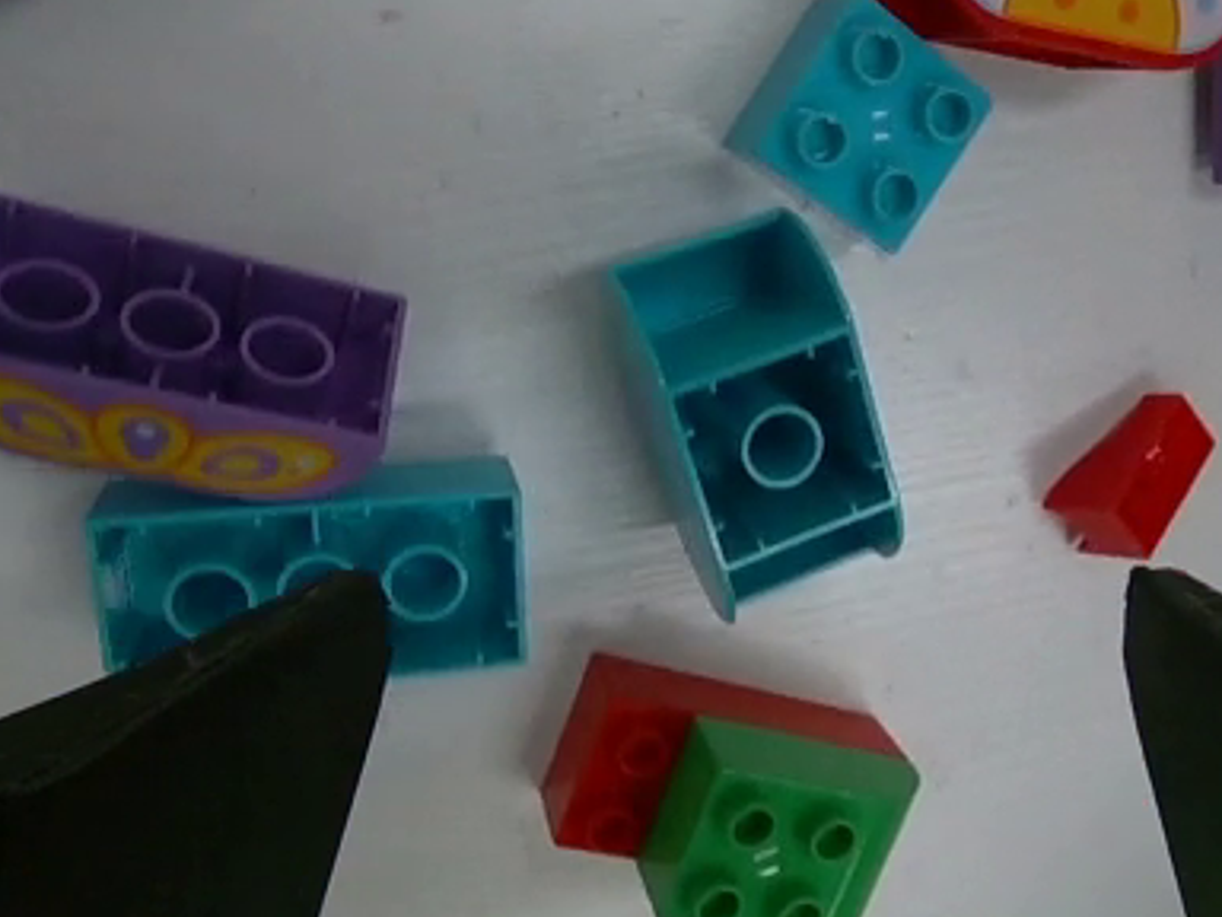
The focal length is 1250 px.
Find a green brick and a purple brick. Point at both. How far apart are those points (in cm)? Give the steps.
Green brick: at (774, 826), depth ≈ 21.2 cm
Purple brick: at (68, 339), depth ≈ 17.0 cm
Offset in the image plane ≈ 12.5 cm
Depth offset = 21.2 - 17.0 = 4.2 cm
Total distance = sqrt(offset in the image plane^2 + depth offset^2) = sqrt(12.5^2 + 4.2^2) = 13.2 cm
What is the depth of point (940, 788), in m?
0.27
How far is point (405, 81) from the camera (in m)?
0.20
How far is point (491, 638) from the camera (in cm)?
20.8
